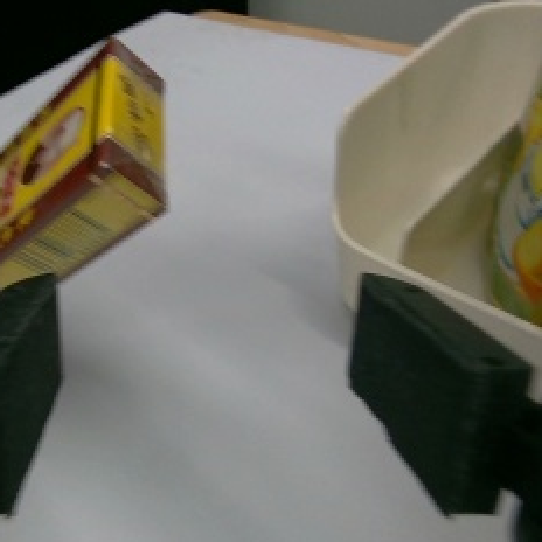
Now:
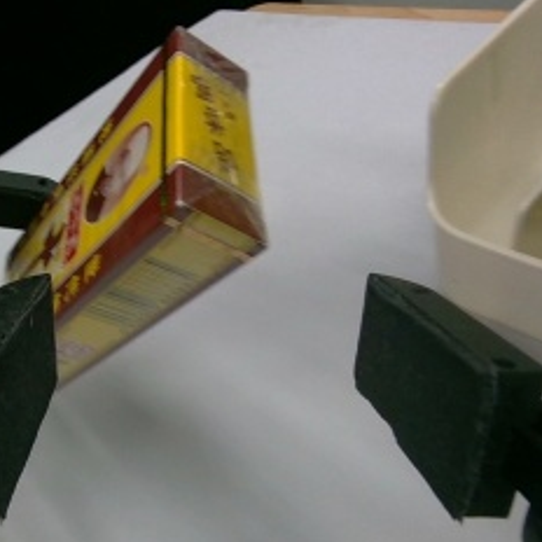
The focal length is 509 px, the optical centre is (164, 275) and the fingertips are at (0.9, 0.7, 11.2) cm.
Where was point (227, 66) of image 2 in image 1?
[150, 74]
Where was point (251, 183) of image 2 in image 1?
[159, 161]
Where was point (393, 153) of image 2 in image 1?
[308, 166]
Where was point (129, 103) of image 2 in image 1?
[66, 92]
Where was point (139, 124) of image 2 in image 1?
[74, 108]
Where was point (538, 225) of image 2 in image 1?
[422, 245]
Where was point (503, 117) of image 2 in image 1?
[402, 145]
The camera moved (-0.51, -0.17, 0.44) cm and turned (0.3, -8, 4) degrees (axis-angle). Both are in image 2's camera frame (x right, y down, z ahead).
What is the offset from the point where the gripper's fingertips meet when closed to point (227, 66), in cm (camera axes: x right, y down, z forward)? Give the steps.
Same point in image 1: (150, 74)
Lens distortion: small
Without the rotation = (150, 74) rotated by (-0.3, 8, -4) degrees = (207, 75)
Parallax in x = 207 − 227 = -20 px
Pixels from centre = 207 − 164 = 43 px
Depth = (focal length × move right − pixels from centre × move ahead) / parallax = (509 × (-0.51) − 43 × 0.44) / (-20) = (-259.59 − 18.92) / (-20) = -278.51 / (-20) = 13.9 cm
Right of the camera = (x − centre x) × depth / focal length = (227 − 164) × 13.9 / 509 = 1.7 cm
Down from the camera = (y − centre y) × depth / focal length = (66 − 275) × 13.9 / 509 = -5.7 cm
From the fingertips = (right, down, depth) − fingertips = (1.7, -5.7, 13.9) − (0.9, 0.7, 11.2) = (0.8, -6.4, 2.7) cm
Between the fingers? no
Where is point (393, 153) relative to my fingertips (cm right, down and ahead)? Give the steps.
Same point in image 1: (308, 166)
Lens distortion: small, but the point shifts too little to triangulate reliably
Depth ≈ 29.8 cm
Right of the camera = (x − centre x) × depth / focal length = (393 − 164) × 29.8 / 509 = 13.4 cm
Down from the camera = (y − centre y) × depth / focal length = (153 − 275) × 29.8 / 509 = -7.1 cm
From the fingertips = (right, down, depth) − fingertips = (13.4, -7.1, 29.8) − (0.9, 0.7, 11.2) = (12.5, -7.8, 18.6) cm
Between the fingers? no
